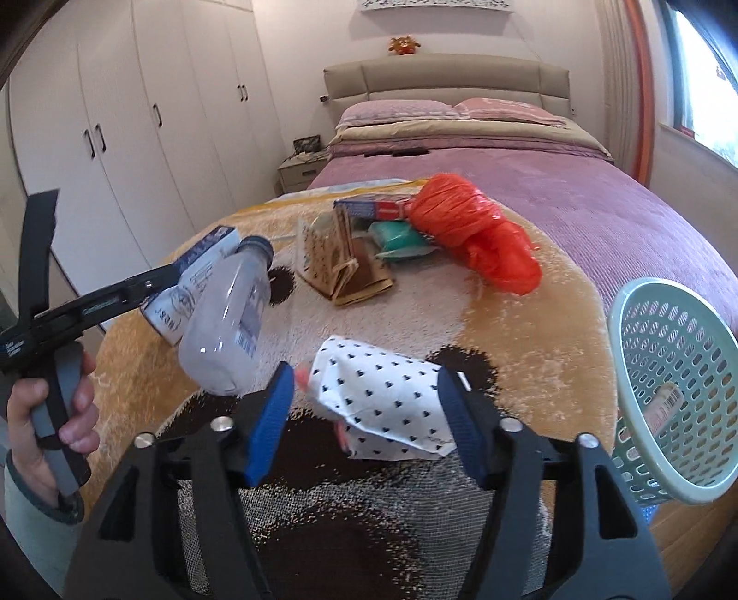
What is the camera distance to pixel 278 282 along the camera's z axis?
0.903ft

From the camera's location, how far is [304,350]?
208mm

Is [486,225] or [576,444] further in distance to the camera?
[486,225]

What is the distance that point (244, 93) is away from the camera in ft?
4.861

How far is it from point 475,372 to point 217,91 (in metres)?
1.965

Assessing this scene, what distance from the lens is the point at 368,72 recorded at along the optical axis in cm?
155.9

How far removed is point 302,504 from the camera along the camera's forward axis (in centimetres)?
12.5

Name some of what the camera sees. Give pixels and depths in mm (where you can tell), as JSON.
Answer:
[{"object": "mint basket", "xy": [669, 383]}, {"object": "white dotted wrapper", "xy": [383, 392], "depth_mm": 129}]

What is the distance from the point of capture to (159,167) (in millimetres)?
942

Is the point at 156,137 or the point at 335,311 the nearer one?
the point at 335,311

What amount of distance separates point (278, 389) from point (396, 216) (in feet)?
0.675

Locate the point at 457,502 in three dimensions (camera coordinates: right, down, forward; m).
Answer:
(0.046, 0.105, 0.114)

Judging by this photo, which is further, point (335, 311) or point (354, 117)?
point (354, 117)

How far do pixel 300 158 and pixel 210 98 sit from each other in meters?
0.957

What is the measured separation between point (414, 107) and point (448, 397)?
1.704 meters

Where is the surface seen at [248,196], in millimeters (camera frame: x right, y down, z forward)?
(-803, -690, 1707)

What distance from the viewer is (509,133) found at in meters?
1.227

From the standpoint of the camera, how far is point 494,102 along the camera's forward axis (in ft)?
4.229
